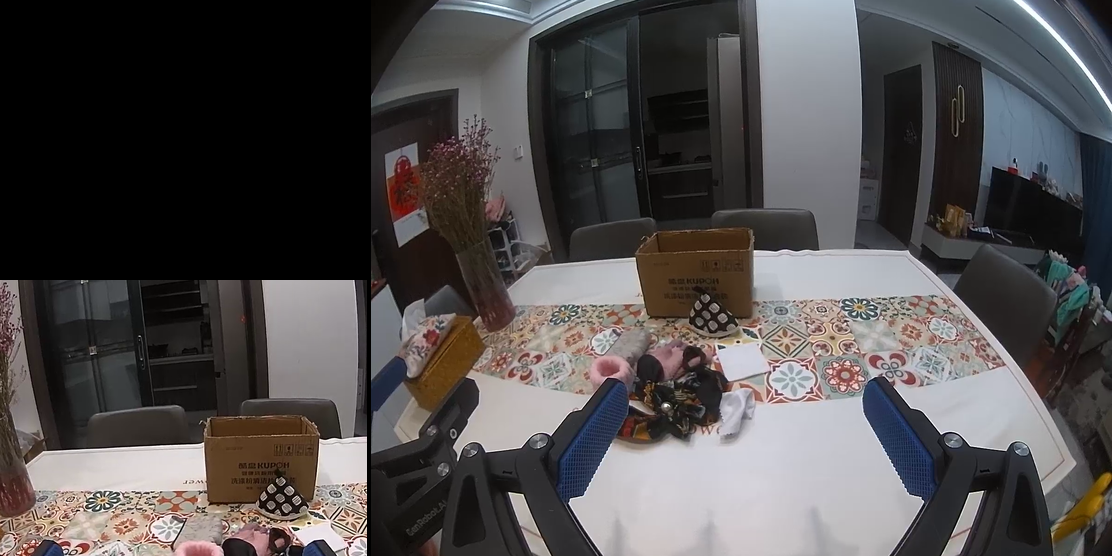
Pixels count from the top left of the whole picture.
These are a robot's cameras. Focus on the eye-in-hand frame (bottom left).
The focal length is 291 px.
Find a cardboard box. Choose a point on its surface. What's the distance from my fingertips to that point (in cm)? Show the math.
Where the fingertips would meet: at (182, 535), depth ≈ 13.1 cm
Cardboard box: at (261, 459), depth ≈ 55.3 cm
Ahead = object depth - fingertip depth = 55.3 - 13.1 = 42.2 cm
Right of the fingertips ≈ 15.3 cm
Down from the fingertips ≈ -3.5 cm
Distance = sqrt(ahead^2 + right^2 + down^2) = sqrt(42.2^2 + 15.3^2 + (-3.5)^2) = 45.0 cm
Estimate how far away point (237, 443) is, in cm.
54.9
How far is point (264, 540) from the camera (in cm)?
46.6
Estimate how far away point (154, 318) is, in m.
3.49
